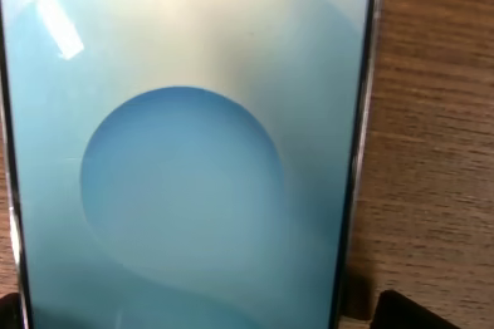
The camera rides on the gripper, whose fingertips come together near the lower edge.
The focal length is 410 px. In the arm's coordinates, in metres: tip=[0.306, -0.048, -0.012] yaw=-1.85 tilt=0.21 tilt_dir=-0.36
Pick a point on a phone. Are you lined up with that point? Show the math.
Phone: at (185, 53)
Where the gripper would land: (200, 313)
Gap right in the image ≈ -0.003 m
Gap up in the image ≈ 0.057 m
Image right, in the arm's axes = (cos(yaw), sin(yaw)) = (cos(-1.85), sin(-1.85)) = (-0.276, -0.961)
Image up, in the arm's axes = (-sin(yaw), cos(yaw)) = (0.961, -0.276)
Move = gap right × image right + gap up × image up = -0.003 × (-0.276, -0.961) + 0.057 × (0.961, -0.276) = (0.056, -0.013) m
Goal = tip + move = (0.306, -0.048) + (0.056, -0.013) = (0.362, -0.061) m
Distance to move = √(0.056² + (-0.013)²) = 0.057 m
Lined up (within 0.02 m)? 0.057 ≥ 0.02, so no
